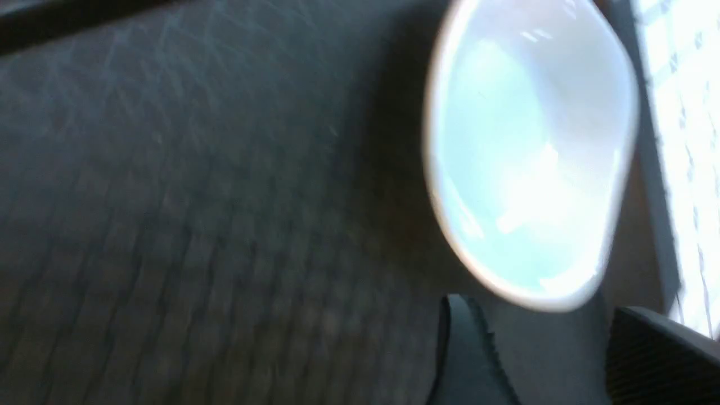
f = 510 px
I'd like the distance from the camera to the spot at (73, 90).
Roughly 4.7 inches.
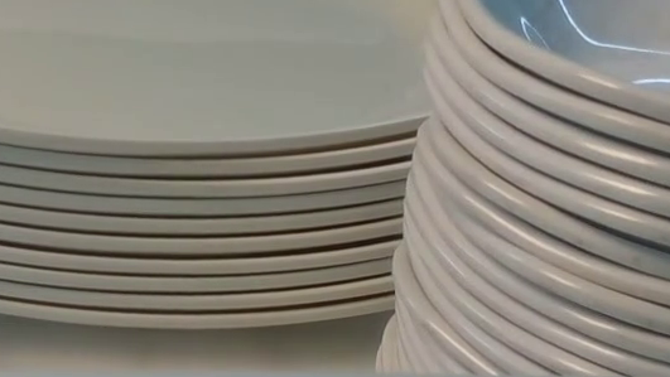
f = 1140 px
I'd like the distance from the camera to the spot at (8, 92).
Roughly 16.5 inches.
